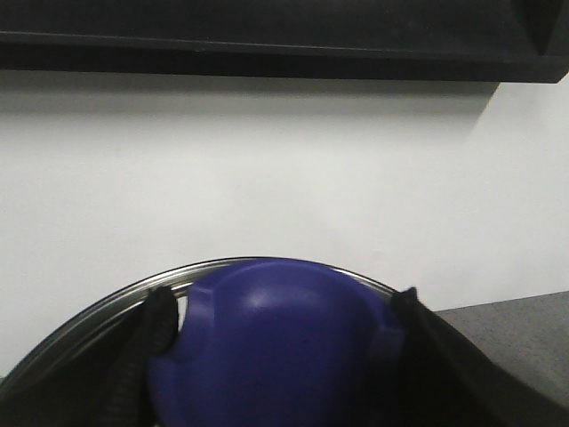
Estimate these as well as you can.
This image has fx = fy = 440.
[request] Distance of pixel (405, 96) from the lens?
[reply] roughly 16.6 in
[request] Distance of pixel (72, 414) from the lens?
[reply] roughly 2.4 in
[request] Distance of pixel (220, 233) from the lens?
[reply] roughly 16.7 in
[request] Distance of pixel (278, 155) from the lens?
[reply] roughly 16.0 in
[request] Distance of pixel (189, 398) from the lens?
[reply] roughly 3.6 in
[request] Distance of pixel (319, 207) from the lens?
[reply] roughly 17.5 in
